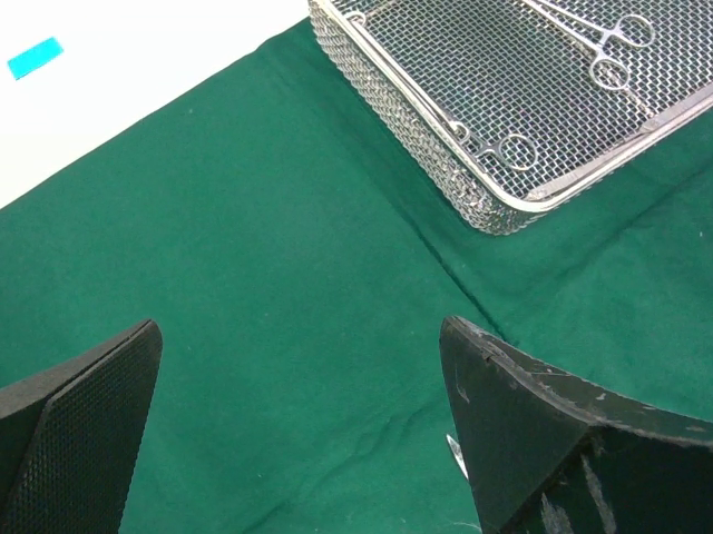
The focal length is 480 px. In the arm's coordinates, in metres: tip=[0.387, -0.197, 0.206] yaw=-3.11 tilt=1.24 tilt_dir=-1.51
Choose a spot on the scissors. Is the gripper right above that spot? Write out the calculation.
Scissors: at (617, 82)
Spot straight below the gripper: (326, 395)
Error right in the picture ≈ 0.231 m
Error up in the picture ≈ 0.232 m
Picture right, in the arm's axes = (cos(yaw), sin(yaw)) = (cos(-3.11), sin(-3.11)) = (-1.000, -0.032)
Picture up, in the arm's axes = (-sin(yaw), cos(yaw)) = (0.032, -1.000)
Move = error right · picture right + error up · picture up = 0.231 · (-1.000, -0.032) + 0.232 · (0.032, -1.000) = (-0.224, -0.239) m
New position = tip + move = (0.387, -0.197) + (-0.224, -0.239) = (0.163, -0.436) m
Length of the move = √((-0.224)² + (-0.239)²) = 0.328 m
Lined up (within 0.02 m)? 0.328 ≥ 0.02, so no
